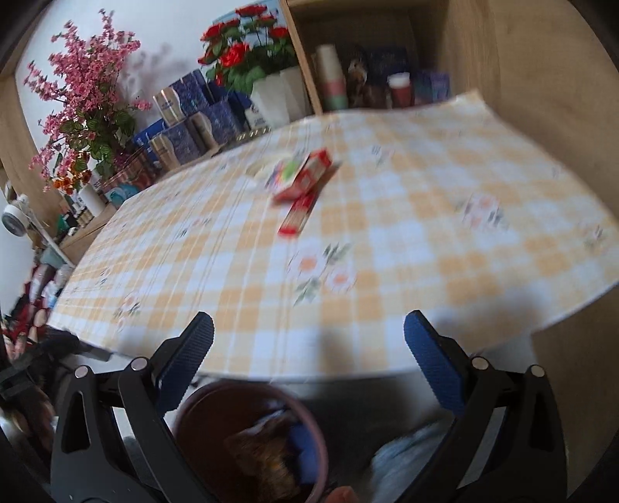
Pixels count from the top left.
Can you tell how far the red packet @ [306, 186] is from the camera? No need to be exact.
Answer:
Looks like 29 cm.
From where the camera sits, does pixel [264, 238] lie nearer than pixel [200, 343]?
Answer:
No.
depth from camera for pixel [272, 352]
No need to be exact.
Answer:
Pixel [272, 352] sits about 17 cm away.
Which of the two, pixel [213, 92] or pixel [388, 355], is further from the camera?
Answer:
Pixel [213, 92] is further.
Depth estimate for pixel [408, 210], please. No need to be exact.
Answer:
Its depth is about 24 cm.
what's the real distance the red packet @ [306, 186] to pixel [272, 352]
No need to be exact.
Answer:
I'd say 20 cm.
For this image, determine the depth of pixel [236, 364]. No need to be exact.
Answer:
Looks like 17 cm.
